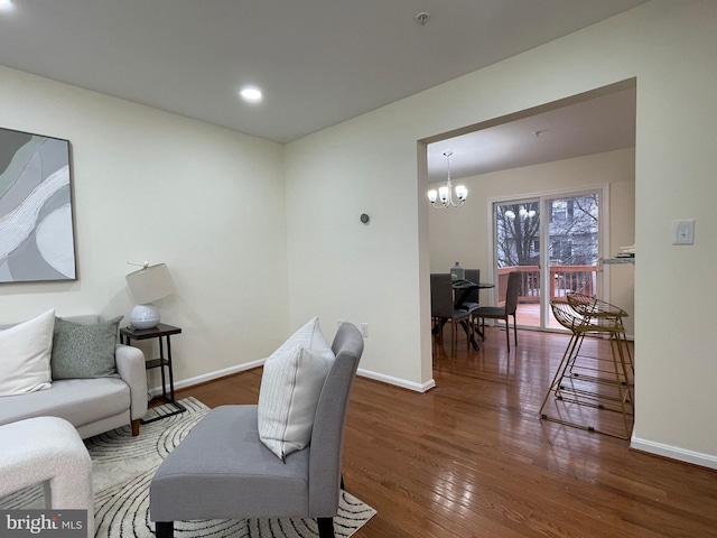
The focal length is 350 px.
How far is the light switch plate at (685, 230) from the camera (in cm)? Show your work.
Opposite edges: (683, 219), (683, 245)
Physical size ≈ 13.4 cm
Size in pixels = 245 - 219 = 26 px
Distance = focal length * physical size / size in pixels = 350 * 13.4 / 26 = 180.4 cm
